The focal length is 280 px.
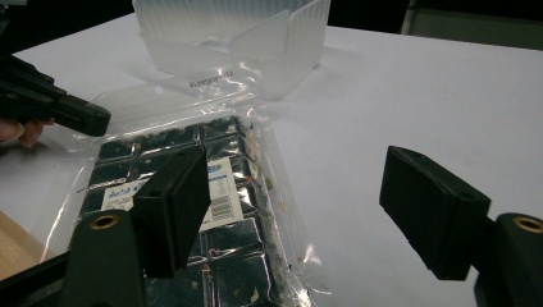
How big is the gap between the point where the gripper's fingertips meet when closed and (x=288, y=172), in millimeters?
122

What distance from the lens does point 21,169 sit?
257 mm

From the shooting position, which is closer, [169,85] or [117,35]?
[169,85]

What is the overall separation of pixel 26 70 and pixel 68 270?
0.29 meters

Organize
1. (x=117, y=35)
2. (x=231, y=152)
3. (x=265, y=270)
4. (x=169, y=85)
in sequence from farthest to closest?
(x=117, y=35) → (x=169, y=85) → (x=231, y=152) → (x=265, y=270)

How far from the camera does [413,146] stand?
24.8cm

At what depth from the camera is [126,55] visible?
0.45 m

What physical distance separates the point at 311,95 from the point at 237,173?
6.20 inches

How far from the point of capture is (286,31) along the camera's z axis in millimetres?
271

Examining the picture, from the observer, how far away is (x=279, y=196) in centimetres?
21.5

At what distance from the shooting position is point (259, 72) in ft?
0.96

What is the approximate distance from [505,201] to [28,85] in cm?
39.5

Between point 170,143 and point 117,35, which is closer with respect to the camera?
point 170,143

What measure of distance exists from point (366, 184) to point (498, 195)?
94mm

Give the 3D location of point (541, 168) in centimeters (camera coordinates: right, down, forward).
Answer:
(21.6, 1.2, 22.1)

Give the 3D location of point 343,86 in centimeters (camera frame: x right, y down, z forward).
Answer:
(8.7, -8.0, 33.3)

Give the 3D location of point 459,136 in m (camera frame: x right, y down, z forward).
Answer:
(0.174, -0.016, 0.255)

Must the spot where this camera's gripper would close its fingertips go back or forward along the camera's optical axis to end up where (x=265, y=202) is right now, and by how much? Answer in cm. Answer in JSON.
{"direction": "forward", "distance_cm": 9.1}

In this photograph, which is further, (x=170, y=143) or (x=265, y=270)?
(x=170, y=143)

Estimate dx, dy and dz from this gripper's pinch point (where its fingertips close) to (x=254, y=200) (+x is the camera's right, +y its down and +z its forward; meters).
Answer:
(-0.020, 0.026, 0.079)

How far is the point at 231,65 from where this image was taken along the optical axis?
0.31 m

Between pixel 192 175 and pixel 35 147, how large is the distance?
0.29m

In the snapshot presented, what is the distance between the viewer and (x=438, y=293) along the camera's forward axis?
15.7 cm

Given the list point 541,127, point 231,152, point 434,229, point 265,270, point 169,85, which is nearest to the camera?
point 434,229

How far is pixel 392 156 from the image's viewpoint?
96 mm

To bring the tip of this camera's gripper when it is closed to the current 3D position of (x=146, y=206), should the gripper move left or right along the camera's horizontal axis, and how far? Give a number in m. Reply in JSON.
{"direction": "left", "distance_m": 0.039}

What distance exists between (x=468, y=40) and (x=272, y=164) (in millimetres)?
1618
